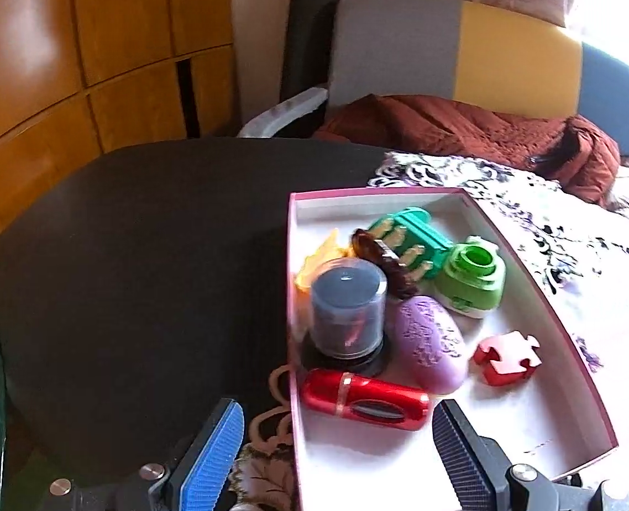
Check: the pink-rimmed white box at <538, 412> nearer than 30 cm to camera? yep
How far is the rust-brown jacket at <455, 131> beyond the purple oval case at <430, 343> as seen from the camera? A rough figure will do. 49 cm
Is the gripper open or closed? It's open
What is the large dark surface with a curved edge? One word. Table
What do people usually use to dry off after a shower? A towel
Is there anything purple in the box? Yes, a purple oval object is in the box.
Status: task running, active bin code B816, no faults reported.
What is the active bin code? B816
